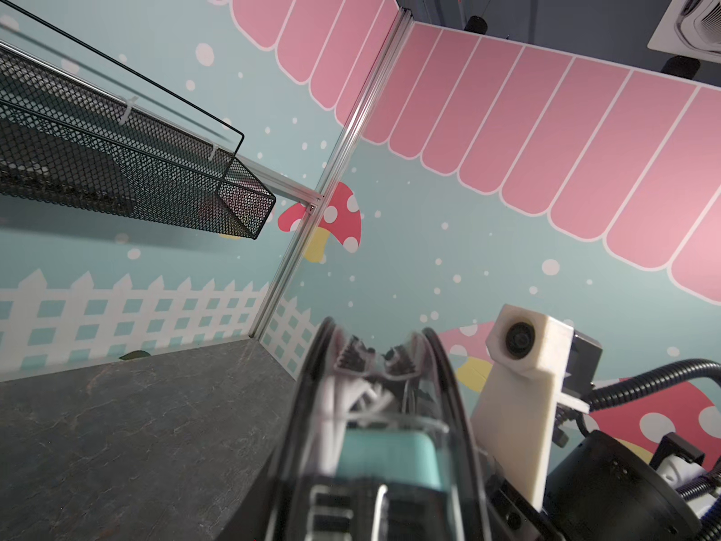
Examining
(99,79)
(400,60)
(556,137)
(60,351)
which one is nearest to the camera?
(99,79)

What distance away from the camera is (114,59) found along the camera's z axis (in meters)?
0.42

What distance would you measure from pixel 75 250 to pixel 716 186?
3.518 feet

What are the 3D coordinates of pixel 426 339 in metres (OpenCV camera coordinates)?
(0.017, 0.016, 0.078)

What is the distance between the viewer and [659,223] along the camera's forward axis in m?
0.54

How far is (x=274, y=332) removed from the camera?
0.94m

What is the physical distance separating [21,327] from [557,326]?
718mm

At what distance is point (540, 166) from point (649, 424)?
0.48 meters

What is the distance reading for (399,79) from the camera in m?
0.80

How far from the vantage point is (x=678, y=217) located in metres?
0.53

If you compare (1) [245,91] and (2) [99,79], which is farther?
(1) [245,91]

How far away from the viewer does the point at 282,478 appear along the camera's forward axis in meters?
0.06

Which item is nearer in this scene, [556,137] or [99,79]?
[99,79]

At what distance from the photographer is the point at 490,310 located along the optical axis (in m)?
0.66

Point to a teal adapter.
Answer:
[387, 451]

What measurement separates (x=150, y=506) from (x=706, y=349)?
2.909 ft

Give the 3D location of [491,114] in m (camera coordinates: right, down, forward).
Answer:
(0.301, -0.334, 0.683)

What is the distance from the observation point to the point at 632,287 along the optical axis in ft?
1.81
